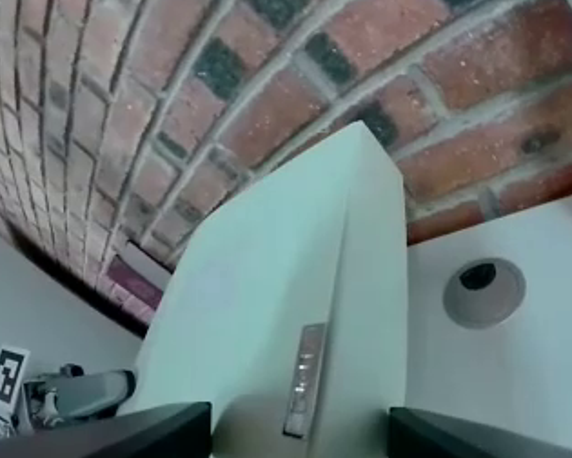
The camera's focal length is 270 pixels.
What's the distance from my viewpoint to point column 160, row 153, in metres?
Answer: 0.308 metres from the camera.
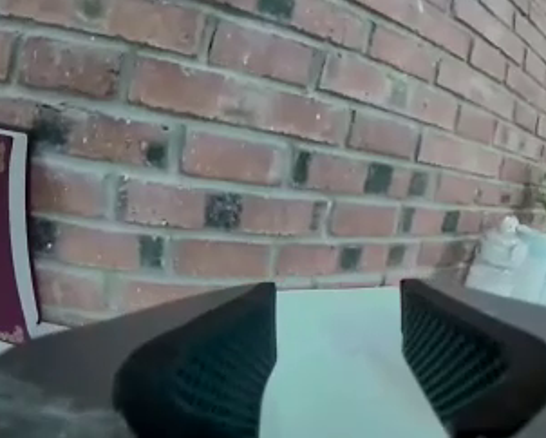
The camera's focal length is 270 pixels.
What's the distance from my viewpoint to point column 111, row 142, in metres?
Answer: 0.251 metres from the camera.
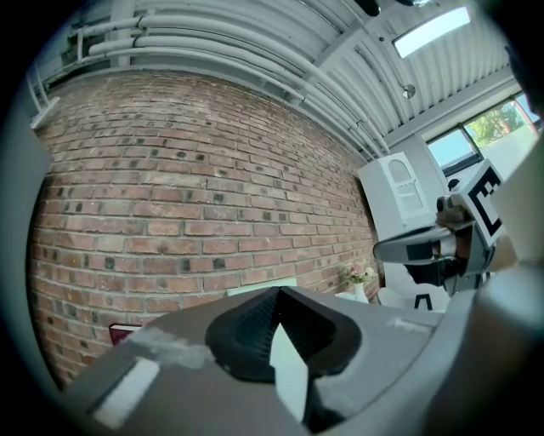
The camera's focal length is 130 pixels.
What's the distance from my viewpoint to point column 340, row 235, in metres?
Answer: 0.775 metres from the camera.
